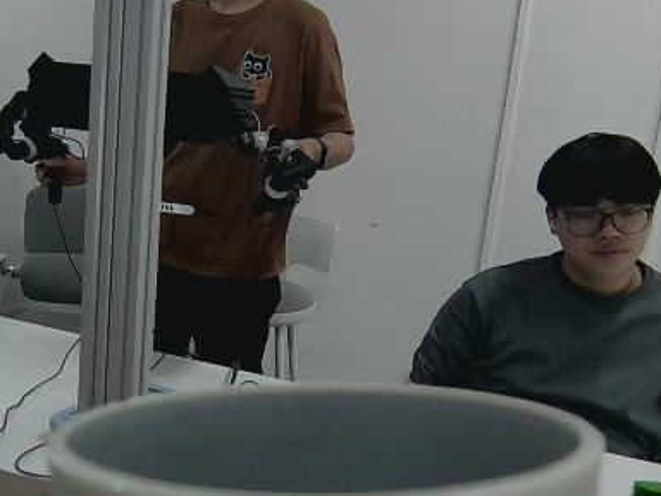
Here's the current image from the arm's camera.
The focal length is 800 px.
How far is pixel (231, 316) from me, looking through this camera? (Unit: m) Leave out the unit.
1.9
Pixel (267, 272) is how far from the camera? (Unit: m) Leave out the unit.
1.9
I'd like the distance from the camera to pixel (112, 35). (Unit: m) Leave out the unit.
0.7
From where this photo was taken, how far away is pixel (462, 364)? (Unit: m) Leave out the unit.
1.6
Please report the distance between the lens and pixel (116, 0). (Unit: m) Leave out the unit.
0.7
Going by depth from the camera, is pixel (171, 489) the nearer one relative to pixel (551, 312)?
yes
